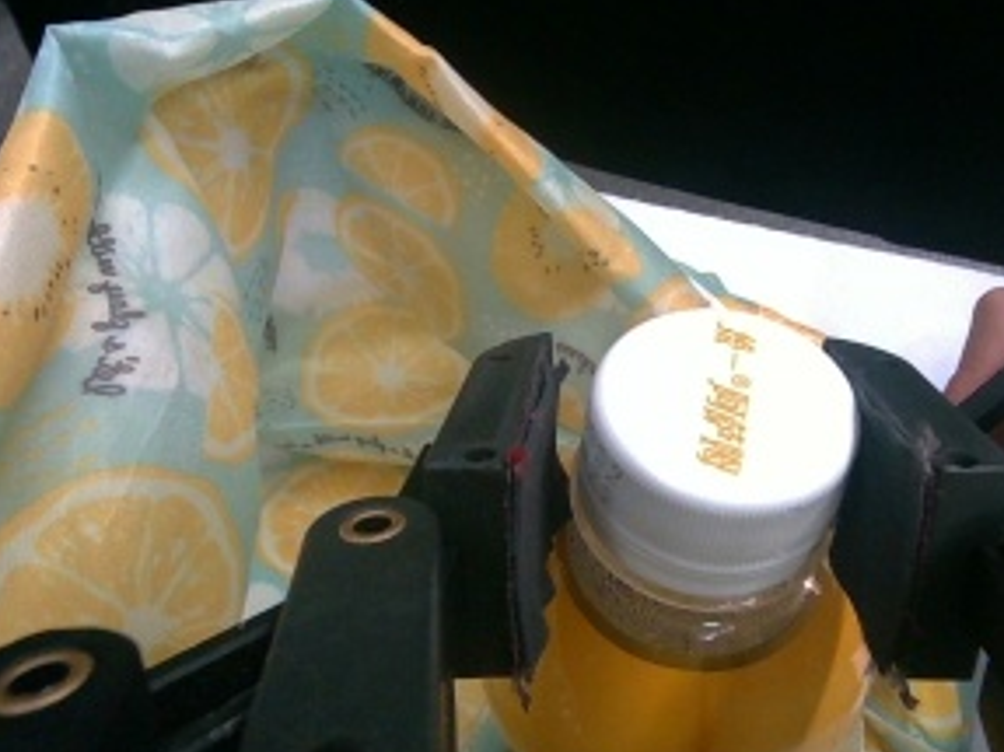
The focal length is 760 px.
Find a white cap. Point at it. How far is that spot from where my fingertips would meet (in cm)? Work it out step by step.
Where the fingertips would meet: at (683, 392), depth ≈ 11.2 cm
White cap: at (722, 438), depth ≈ 8.6 cm
Ahead = object depth - fingertip depth = 8.6 - 11.2 = -2.6 cm
Right of the fingertips ≈ 0.2 cm
Down from the fingertips ≈ 0.5 cm
Total distance = √(ahead² + right² + down²) = √((-2.6)² + 0.2² + 0.5²) = 2.7 cm
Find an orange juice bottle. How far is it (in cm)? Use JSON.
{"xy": [694, 694], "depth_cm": 9.5}
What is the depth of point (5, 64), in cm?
166.7
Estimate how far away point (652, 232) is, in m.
0.378
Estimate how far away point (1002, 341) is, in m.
0.222
